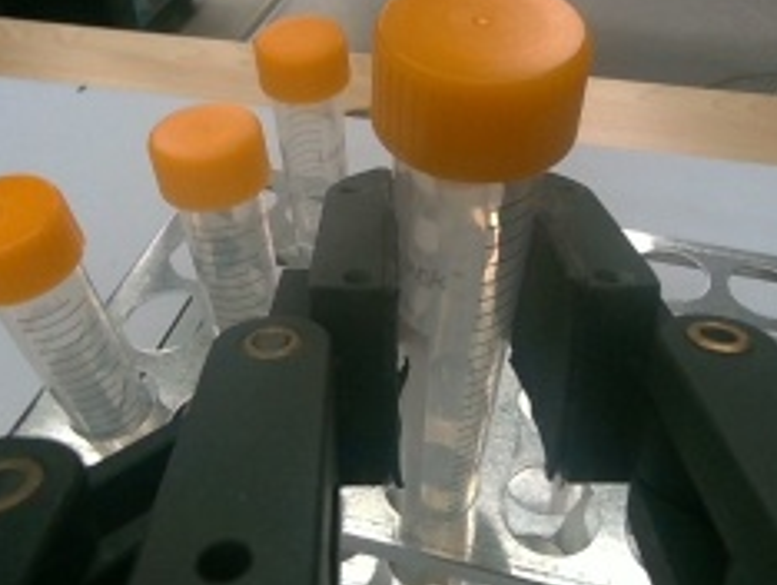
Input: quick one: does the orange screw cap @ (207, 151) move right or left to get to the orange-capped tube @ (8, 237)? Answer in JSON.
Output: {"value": "left"}
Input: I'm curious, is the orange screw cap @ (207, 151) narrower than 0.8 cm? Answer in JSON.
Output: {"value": false}
